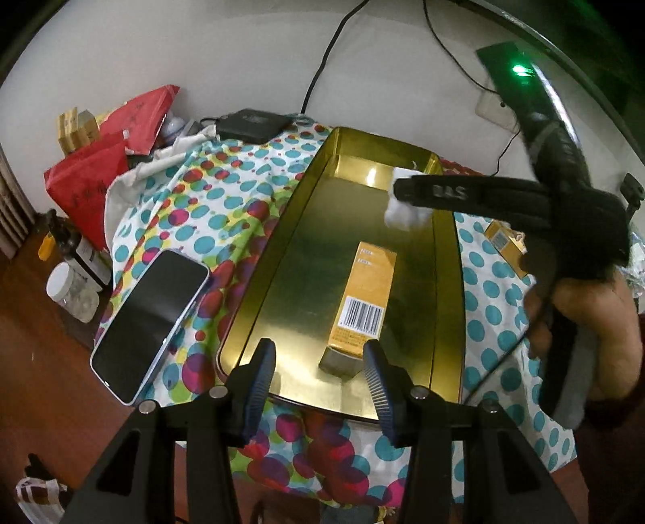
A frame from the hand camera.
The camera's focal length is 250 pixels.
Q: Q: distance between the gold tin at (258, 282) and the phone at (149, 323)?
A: about 107 mm
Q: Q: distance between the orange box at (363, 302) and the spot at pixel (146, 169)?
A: about 342 mm
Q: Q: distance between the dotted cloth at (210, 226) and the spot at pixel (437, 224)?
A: about 252 mm
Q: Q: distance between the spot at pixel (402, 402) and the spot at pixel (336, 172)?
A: about 299 mm
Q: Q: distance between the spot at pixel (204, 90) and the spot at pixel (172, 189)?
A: about 276 mm
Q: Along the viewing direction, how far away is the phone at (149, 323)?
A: about 172 mm
